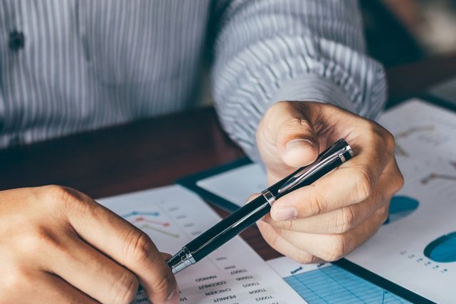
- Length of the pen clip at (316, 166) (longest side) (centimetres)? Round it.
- ~5 centimetres
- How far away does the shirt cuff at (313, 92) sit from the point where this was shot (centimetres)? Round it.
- ~75 centimetres
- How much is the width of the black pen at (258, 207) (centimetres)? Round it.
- ~1 centimetre
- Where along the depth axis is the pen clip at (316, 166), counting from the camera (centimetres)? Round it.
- ~63 centimetres
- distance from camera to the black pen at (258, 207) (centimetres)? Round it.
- ~63 centimetres
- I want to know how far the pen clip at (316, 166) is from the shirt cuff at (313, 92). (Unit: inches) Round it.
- ~5 inches
